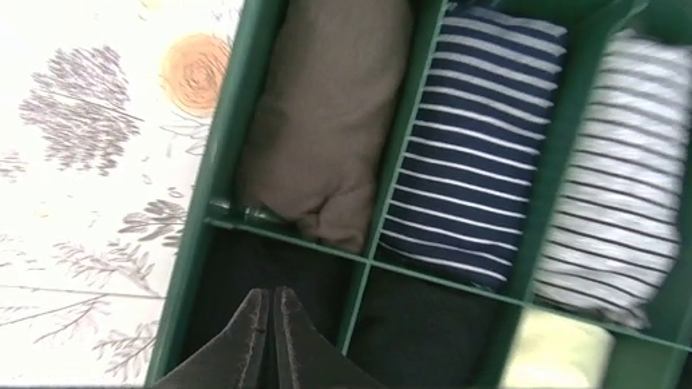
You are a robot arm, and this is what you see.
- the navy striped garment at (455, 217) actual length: 4 in.
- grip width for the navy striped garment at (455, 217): 2 in.
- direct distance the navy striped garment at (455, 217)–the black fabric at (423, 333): 2 in.
